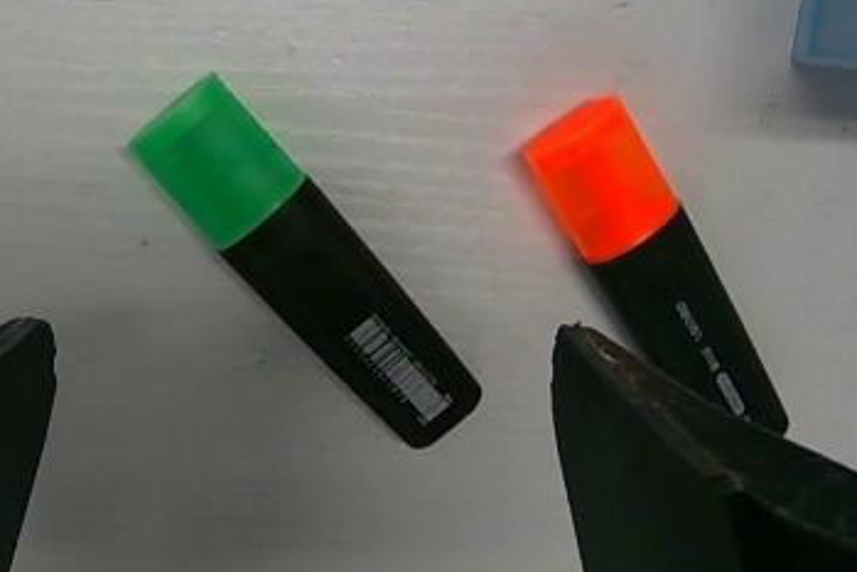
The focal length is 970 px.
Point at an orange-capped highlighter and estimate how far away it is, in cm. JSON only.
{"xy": [647, 251], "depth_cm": 23.0}
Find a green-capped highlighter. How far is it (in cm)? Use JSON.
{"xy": [303, 263], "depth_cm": 22.2}
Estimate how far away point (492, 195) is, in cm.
24.0
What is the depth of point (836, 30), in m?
0.228
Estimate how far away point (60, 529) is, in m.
0.246
